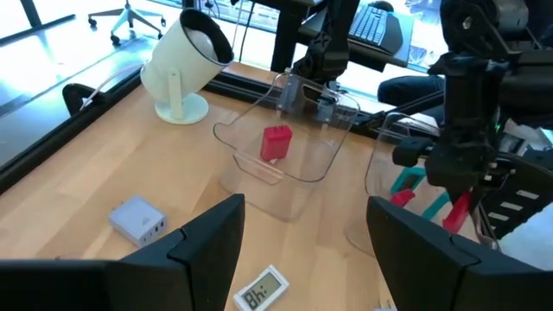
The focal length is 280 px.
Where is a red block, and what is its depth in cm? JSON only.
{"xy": [277, 134], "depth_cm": 48.1}
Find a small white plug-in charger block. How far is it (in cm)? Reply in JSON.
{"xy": [136, 219], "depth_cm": 35.4}
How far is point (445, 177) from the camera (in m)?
0.324
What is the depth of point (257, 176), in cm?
48.1
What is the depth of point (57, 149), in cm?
43.6
